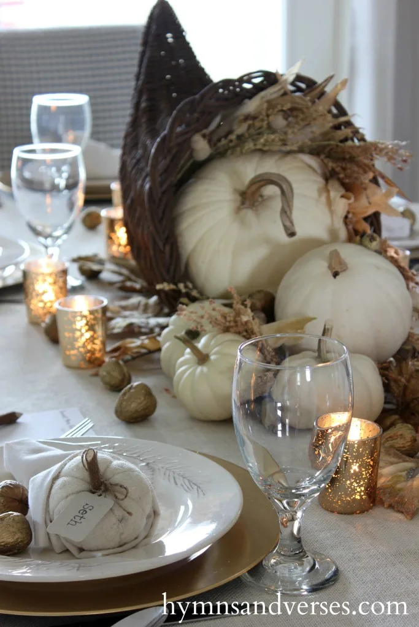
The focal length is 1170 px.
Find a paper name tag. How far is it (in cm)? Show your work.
Location: (80, 516)
Edge pixels: (49, 533), (111, 498)
Size in the image = √((111 − 49)² + (533 − 498)²) = 71 px
True size ≈ 4.6 cm
Depth = focal length × true size ÷ size in the image = 1170 × 4.6 ÷ 71 = 75.8 cm
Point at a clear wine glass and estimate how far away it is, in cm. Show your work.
Location: (292, 441)
Edge pixels: (291, 592), (292, 334)
Size in the image = √((292 − 291)² + (592 − 334)²) = 258 px
True size ≈ 16.4 cm
Depth = focal length × true size ÷ size in the image = 1170 × 16.4 ÷ 258 = 74.4 cm
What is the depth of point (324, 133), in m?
1.223
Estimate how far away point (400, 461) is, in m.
0.908
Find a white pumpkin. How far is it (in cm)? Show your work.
Location: (254, 220)
Edge pixels: (180, 251), (340, 185)
Size in the image = √((340 − 180)² + (251 − 185)²) = 173 px
True size ≈ 17.5 cm
Depth = focal length × true size ÷ size in the image = 1170 × 17.5 ÷ 173 = 118.4 cm
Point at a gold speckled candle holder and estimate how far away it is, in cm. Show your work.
Location: (355, 471)
Edge pixels: (342, 512), (371, 422)
Size in the image = √((371 − 342)² + (512 − 422)²) = 95 px
True size ≈ 7.0 cm
Depth = focal length × true size ÷ size in the image = 1170 × 7.0 ÷ 95 = 86.2 cm
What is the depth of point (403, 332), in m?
1.064
